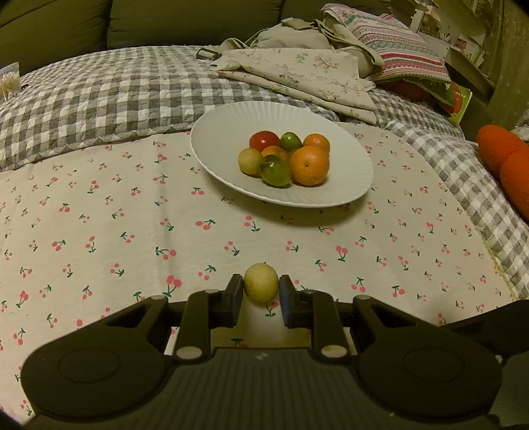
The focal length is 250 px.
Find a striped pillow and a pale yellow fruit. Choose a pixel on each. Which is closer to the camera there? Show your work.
Striped pillow: pixel (408, 57), depth ≈ 43.8 cm
Pale yellow fruit: pixel (261, 279), depth ≈ 15.1 cm
Comparison: 15.1 < 43.8
Closer: pale yellow fruit
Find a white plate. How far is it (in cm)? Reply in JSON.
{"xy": [221, 133], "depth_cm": 27.5}
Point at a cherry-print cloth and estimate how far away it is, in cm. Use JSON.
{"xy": [101, 229], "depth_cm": 19.2}
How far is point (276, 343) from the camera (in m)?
0.159
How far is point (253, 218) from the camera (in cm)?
23.1
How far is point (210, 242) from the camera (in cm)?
20.6
